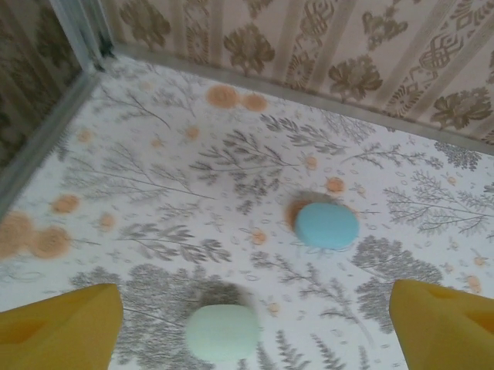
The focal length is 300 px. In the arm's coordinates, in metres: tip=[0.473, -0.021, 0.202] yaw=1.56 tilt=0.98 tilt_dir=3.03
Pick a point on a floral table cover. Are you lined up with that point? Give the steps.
Floral table cover: at (170, 190)
Where the gripper would land, going straight down: (226, 332)
Gap right in the image ≈ -0.059 m
Gap up in the image ≈ 0.134 m
Image right, in the arm's axes = (cos(yaw), sin(yaw)) = (cos(1.56), sin(1.56)) = (0.011, 1.000)
Image up, in the arm's axes = (-sin(yaw), cos(yaw)) = (-1.000, 0.011)
Move = gap right × image right + gap up × image up = -0.059 × (0.011, 1.000) + 0.134 × (-1.000, 0.011) = (-0.135, -0.058) m
Goal = tip + move = (0.473, -0.021) + (-0.135, -0.058) = (0.338, -0.079) m
Length of the move = √((-0.135)² + (-0.058)²) = 0.147 m
Lined up (within 0.02 m)? 0.147 ≥ 0.02, so no
